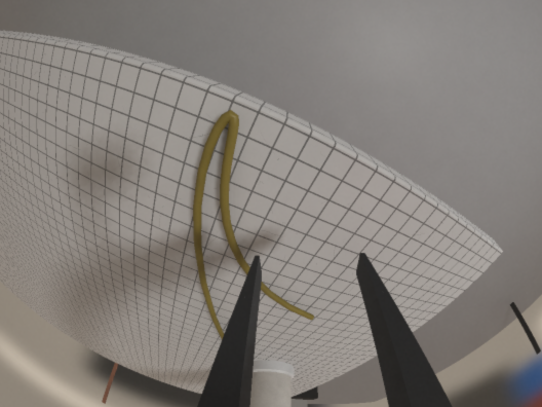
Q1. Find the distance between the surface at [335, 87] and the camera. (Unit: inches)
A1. Somewhere near 32.5 in.

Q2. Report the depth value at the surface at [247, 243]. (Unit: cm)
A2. 20.2 cm, roughly.

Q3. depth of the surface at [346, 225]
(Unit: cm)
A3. It's about 18.6 cm away.

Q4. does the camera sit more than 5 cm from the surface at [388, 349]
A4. Yes

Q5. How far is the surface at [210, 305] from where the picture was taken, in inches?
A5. Estimated at 9.8 in.

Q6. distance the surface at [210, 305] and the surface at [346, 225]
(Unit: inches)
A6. roughly 6.9 in

